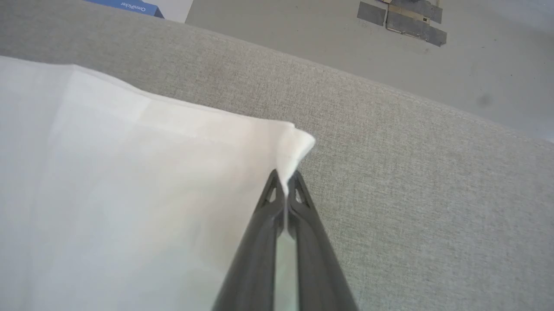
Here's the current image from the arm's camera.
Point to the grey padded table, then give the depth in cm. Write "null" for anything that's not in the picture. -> [411, 181], 13.2 cm
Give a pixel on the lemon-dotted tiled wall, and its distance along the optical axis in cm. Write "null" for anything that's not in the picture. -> null
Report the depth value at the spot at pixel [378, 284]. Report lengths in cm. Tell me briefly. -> Depth: 11.8 cm.
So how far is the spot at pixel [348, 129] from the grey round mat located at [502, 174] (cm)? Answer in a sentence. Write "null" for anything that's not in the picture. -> null
